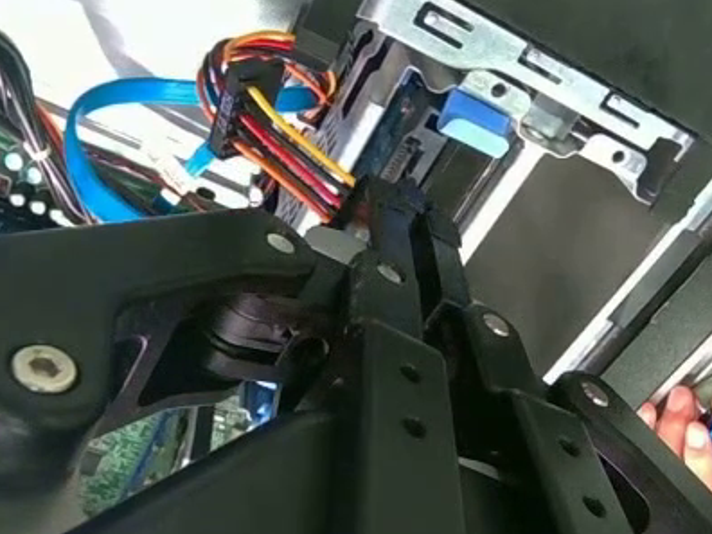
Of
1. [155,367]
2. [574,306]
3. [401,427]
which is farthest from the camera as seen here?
[574,306]

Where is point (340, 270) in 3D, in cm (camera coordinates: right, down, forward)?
(-0.3, 0.1, 12.2)

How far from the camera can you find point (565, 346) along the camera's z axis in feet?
0.665

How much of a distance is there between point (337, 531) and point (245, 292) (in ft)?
0.141

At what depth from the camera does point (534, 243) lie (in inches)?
10.77

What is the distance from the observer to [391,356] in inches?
3.67

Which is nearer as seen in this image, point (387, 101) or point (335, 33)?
point (335, 33)

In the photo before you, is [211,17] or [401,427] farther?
[211,17]

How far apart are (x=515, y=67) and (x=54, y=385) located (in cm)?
11.7

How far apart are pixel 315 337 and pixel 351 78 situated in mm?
126

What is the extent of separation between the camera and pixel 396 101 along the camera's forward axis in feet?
0.580

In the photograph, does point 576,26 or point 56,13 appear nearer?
point 576,26

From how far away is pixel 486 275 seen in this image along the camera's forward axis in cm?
30.6

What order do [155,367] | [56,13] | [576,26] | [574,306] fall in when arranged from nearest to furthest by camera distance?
[155,367], [576,26], [574,306], [56,13]

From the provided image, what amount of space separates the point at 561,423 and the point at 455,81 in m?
0.092

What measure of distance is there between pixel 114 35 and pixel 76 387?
0.897 ft

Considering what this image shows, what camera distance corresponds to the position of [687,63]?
148 millimetres

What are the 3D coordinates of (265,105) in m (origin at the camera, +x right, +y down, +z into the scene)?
(-0.022, -0.038, 0.170)

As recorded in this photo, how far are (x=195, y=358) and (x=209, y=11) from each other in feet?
0.764

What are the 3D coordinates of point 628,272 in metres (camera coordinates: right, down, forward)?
(0.074, 0.001, 0.194)

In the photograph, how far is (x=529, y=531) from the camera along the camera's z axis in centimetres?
8.4

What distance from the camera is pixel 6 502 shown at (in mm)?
66

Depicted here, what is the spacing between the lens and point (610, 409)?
0.118 meters
